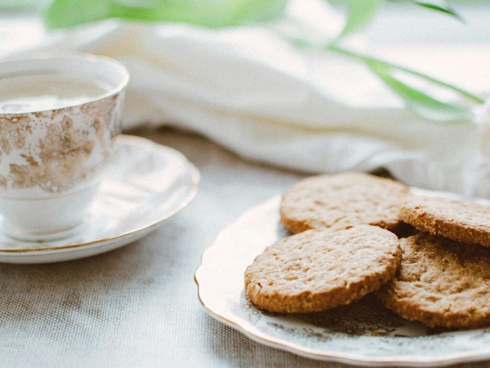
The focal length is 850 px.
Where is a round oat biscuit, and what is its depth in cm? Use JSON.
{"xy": [323, 269], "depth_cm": 37.2}
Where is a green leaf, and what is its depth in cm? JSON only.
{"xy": [413, 93], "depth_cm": 51.3}
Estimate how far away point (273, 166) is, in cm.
53.6
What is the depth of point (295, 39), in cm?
57.1
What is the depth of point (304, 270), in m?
0.376
